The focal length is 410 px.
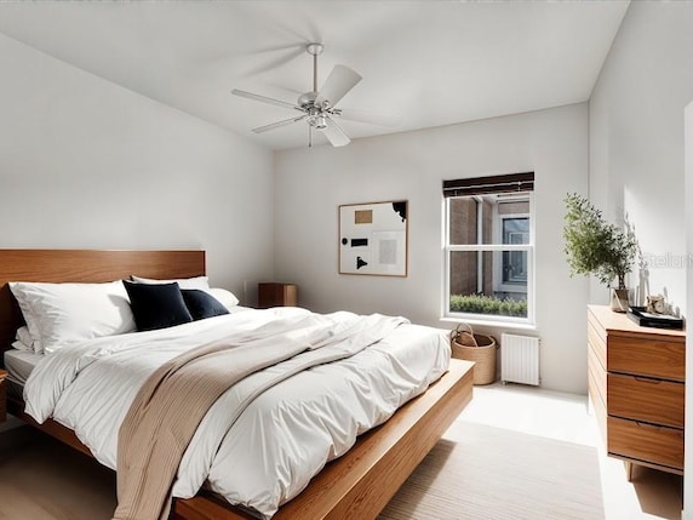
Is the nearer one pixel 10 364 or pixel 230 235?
pixel 10 364

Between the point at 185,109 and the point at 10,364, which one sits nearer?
the point at 10,364

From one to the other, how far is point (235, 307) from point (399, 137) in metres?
2.58

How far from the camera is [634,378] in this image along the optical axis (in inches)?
79.1

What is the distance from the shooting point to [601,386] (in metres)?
2.30

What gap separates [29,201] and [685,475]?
13.4 ft

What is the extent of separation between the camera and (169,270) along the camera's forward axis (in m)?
3.85

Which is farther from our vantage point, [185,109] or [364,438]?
[185,109]

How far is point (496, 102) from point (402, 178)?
1243 millimetres

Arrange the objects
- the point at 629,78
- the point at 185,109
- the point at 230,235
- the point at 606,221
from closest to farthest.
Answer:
the point at 629,78, the point at 606,221, the point at 185,109, the point at 230,235

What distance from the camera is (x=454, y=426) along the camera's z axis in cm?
315

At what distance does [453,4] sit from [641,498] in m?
2.86

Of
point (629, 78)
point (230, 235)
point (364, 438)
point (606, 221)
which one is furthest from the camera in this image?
point (230, 235)

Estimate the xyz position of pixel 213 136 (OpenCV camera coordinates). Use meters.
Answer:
(-1.44, -1.34, 4.45)

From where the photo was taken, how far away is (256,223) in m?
5.18

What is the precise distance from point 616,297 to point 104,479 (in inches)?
127

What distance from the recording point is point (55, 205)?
3.05m

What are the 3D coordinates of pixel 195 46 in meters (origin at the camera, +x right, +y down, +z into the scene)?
(-1.05, -1.48, 2.84)

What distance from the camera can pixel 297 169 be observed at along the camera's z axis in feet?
17.5

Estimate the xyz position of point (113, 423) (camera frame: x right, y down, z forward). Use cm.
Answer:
(-106, 74, 185)

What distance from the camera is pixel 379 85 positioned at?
11.3 feet

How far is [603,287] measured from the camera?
338 cm

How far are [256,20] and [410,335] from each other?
2.25 m
